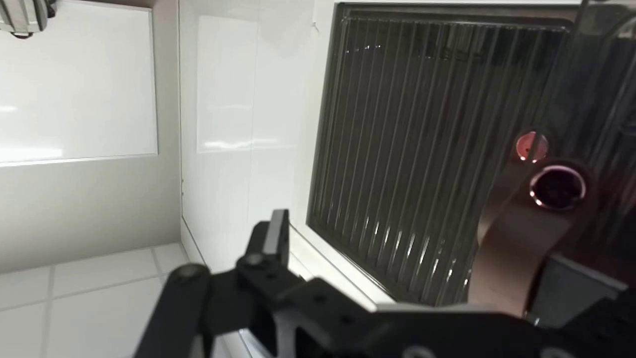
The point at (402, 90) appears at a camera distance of 259 millimetres.
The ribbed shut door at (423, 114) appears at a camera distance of 247 millimetres.
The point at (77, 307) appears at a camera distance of 2212 millimetres.
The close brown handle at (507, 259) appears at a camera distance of 145 millimetres.
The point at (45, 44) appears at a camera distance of 1970 millimetres.
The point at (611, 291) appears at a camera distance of 108 millimetres.
